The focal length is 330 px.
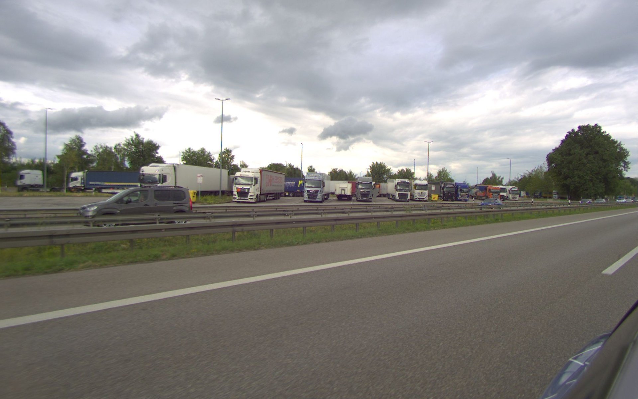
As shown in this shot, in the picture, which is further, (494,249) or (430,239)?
(430,239)

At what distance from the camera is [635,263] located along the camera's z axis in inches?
291

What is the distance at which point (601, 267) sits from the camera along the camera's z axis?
699 cm

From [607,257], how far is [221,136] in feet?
126

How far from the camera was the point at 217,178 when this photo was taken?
44616mm

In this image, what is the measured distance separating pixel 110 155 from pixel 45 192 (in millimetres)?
34366

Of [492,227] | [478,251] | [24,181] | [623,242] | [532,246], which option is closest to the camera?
[478,251]

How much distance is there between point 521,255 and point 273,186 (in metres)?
39.0

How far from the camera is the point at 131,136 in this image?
73.7 m

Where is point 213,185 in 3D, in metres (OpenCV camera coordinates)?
(-13.32, -1.29, 43.42)

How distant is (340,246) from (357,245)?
0.66 metres

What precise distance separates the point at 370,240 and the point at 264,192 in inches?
1324

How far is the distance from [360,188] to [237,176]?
21550mm

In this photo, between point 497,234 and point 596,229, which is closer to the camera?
point 497,234

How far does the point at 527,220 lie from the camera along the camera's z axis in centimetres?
2009

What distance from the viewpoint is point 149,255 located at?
7.55m

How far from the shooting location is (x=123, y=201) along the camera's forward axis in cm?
1355

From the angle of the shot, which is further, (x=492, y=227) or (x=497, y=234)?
(x=492, y=227)

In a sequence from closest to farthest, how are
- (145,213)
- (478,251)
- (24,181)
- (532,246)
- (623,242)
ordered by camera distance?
(478,251) < (532,246) < (623,242) < (145,213) < (24,181)

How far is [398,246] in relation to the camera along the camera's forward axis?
9.52 m

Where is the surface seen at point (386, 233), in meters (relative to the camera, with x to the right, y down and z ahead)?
(2.80, 1.41, 12.88)

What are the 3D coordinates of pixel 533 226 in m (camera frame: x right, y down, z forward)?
(10.83, 1.47, 16.36)

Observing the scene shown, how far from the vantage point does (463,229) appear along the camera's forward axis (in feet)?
48.5
